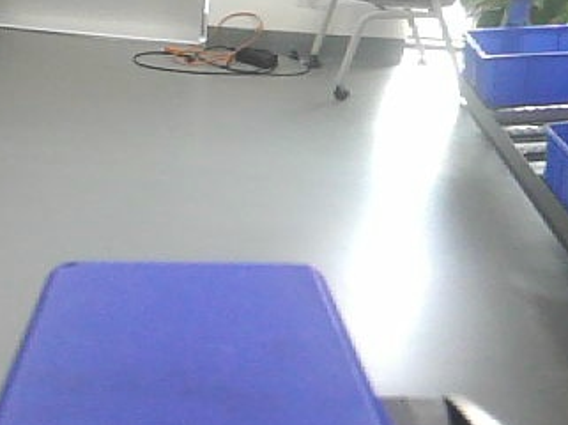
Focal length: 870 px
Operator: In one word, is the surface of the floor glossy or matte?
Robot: Glossy
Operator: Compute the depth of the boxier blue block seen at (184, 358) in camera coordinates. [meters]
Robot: Along the camera's viewing axis, the boxier blue block seen at (184, 358) is 0.10 metres out.
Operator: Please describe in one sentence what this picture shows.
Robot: The picture shows a smooth grey floor reflecting bright light, with a flat-faced blue object in the foreground, blue bins on the right, and cables and the legs of furniture in the background.
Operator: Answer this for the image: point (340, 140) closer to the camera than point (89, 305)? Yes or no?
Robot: no
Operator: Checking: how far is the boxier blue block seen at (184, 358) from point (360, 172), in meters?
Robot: The direct distance between the boxier blue block seen at (184, 358) and point (360, 172) works out to 2.87 metres.
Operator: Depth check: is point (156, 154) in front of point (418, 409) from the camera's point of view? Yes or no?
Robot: no
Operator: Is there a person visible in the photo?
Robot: No, there is no person visible in the photo.
